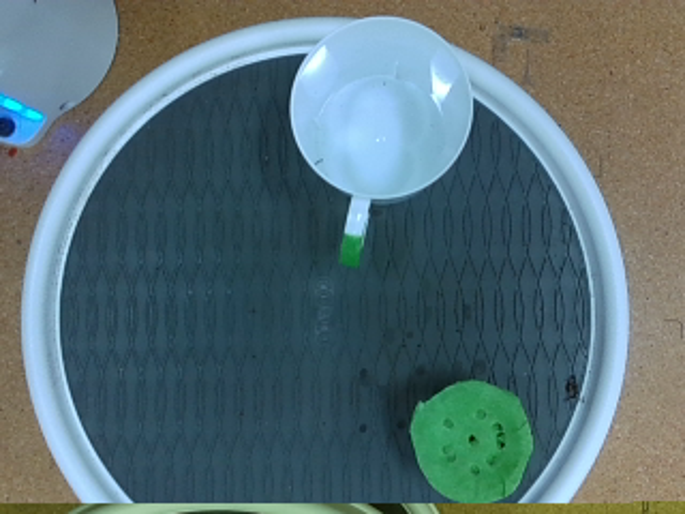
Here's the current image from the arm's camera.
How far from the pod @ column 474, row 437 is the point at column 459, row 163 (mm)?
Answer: Roughly 137 millimeters.
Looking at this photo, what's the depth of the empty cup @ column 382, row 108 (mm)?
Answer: Close to 328 millimeters.
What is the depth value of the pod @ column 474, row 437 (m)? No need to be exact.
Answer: 0.30 meters or so.
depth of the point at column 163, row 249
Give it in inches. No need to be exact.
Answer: 13 inches.
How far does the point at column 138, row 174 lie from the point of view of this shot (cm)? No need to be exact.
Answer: Depth: 34 centimeters.
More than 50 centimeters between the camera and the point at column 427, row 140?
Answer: No
